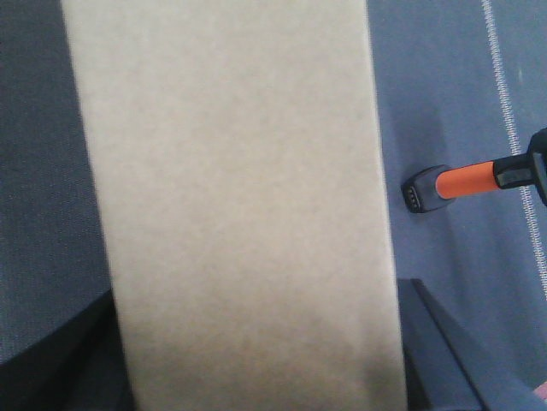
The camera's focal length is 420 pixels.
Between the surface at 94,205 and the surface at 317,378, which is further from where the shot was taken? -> Farther: the surface at 94,205
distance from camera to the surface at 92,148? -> 7 cm, roughly.
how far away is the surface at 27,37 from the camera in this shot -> The surface at 27,37 sits about 31 cm away.
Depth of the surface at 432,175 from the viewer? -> It's about 52 cm away.
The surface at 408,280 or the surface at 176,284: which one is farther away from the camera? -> It's the surface at 408,280.
